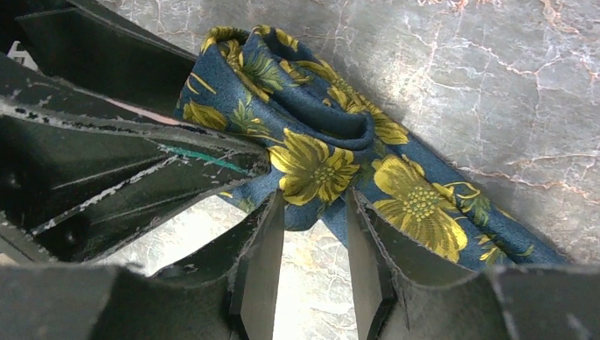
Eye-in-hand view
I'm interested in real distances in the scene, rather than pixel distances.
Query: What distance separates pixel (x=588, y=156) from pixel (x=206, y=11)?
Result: 194 millimeters.
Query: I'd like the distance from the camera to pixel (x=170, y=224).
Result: 248 millimeters.
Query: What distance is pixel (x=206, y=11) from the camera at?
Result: 209 millimeters.
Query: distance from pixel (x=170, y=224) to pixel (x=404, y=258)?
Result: 197 millimeters.
